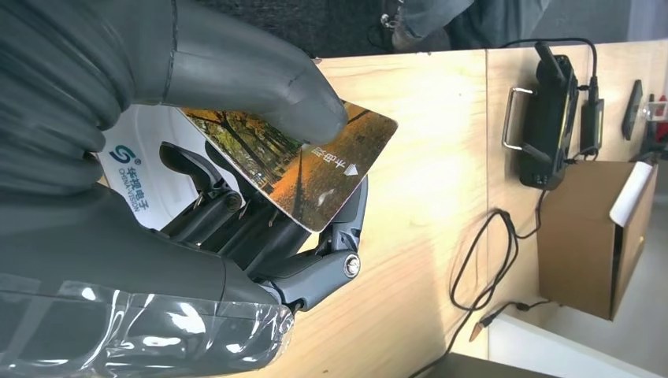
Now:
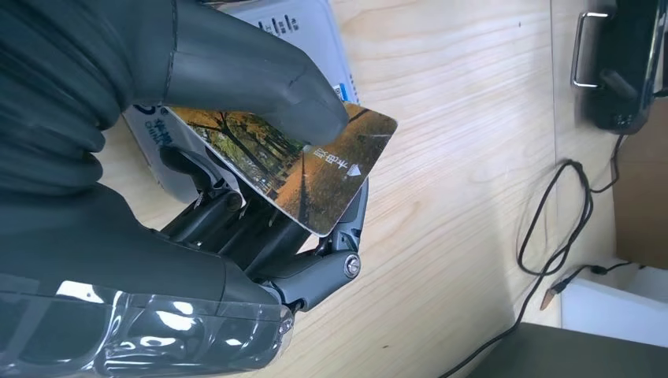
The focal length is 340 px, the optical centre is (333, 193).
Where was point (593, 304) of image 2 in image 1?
[513, 338]
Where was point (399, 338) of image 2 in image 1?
[339, 363]
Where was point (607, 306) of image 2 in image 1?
[524, 340]
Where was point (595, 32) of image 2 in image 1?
[522, 104]
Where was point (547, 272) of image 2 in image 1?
[476, 307]
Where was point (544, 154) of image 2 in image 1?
[477, 203]
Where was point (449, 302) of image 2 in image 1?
[387, 331]
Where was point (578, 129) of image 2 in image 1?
[507, 183]
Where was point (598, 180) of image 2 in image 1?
[523, 228]
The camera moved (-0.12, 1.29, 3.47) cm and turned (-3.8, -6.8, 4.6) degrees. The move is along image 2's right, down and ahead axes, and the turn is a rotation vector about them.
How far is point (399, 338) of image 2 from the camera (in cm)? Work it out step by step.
Match in image 1: (339, 363)
Lens distortion: small
Without the rotation = (339, 363) rotated by (3.8, 6.8, -4.6) degrees = (391, 335)
Disparity in x = 391 - 399 = -8 px, too small to triangulate
Depth ≈ 31.0 cm
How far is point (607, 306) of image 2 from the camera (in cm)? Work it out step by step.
Match in image 1: (524, 340)
Lens distortion: small
Without the rotation = (524, 340) rotated by (3.8, 6.8, -4.6) degrees = (586, 306)
Disparity in x = 586 - 607 = -21 px
Pixels from centre = 586 - 333 = 253 px
Depth = (focal length · move right - pixels from centre · move ahead) / disparity = (340 · (-0.12) - 253 · 3.47) / (-21) = (-40.8 - 877.91) / (-21) = -918.71 / (-21) = 43.7 cm
